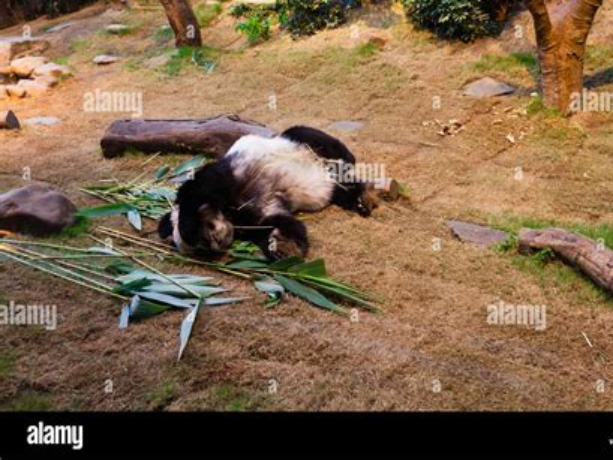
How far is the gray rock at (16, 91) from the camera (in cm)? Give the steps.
Endpoints: (3, 89), (27, 92)
True span ≈ 34.4 cm
Span in the image = √((27 − 3)² + (92 − 89)²) = 24 px
Focal length ≈ 670 px
Depth = focal length × true span / span in the image = 670 × 34.4 / 24 = 960.3 cm
